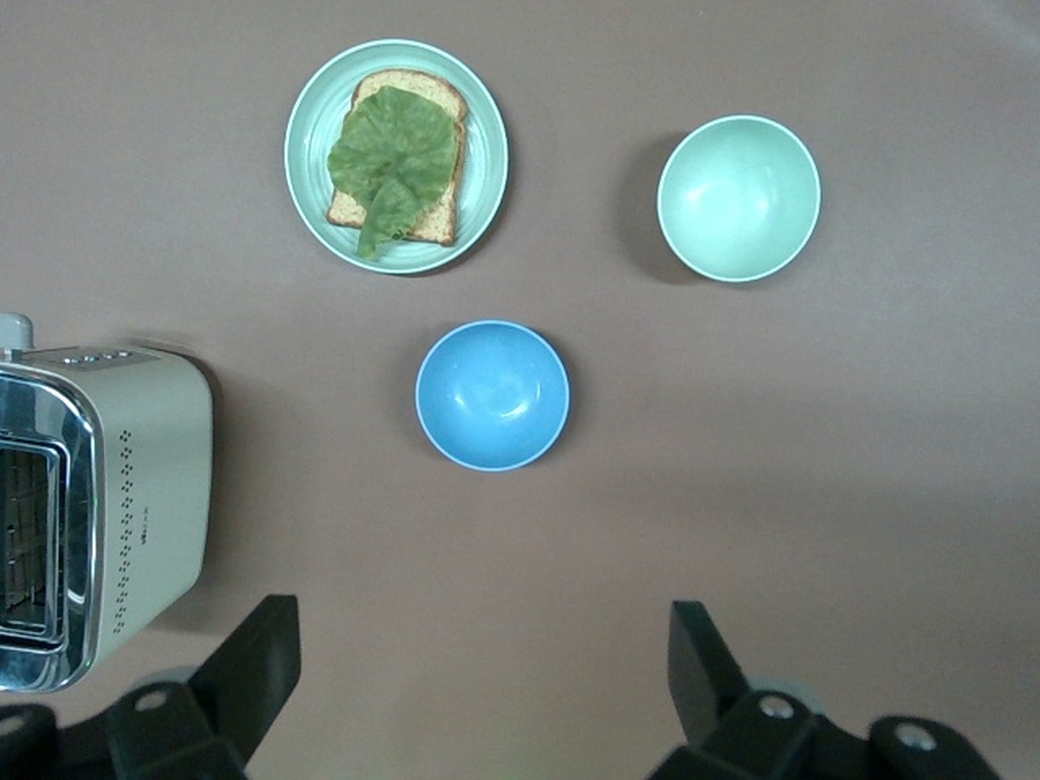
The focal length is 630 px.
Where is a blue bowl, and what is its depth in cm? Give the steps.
Location: (491, 395)
Edge pixels: (415, 395), (571, 395)
Span in the image = 571 − 415 = 156 px
True span ≈ 13.9 cm
Depth = focal length × true span / span in the image = 630 × 13.9 / 156 = 56.1 cm
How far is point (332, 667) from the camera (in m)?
0.656
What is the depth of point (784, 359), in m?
0.595
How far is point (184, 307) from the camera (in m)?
0.604
